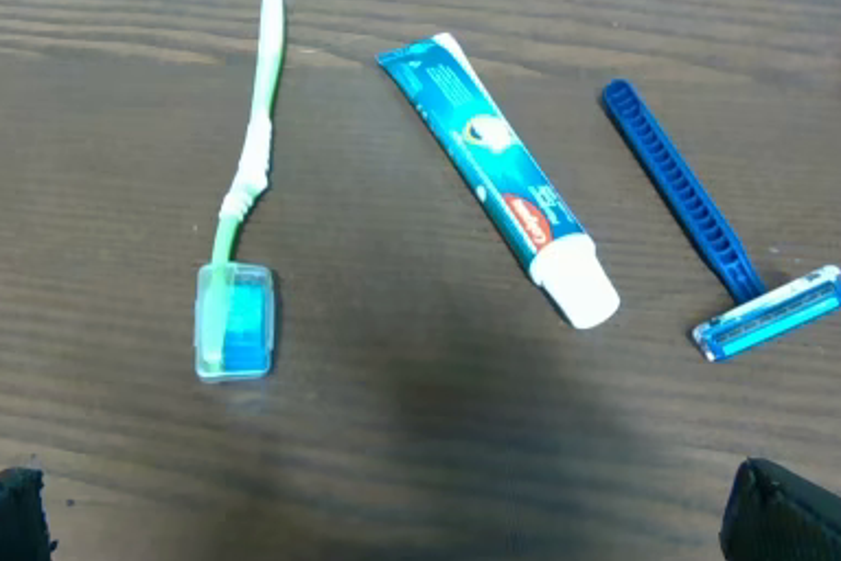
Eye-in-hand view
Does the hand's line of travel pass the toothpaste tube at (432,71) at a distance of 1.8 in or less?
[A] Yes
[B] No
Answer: [A]
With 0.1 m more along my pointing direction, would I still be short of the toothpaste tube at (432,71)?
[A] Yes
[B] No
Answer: [A]
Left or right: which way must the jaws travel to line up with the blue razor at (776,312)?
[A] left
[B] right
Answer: [B]
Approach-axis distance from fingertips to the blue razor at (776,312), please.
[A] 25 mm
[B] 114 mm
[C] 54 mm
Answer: [B]
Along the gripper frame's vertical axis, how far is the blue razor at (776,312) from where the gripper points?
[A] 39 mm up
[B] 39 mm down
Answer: [B]
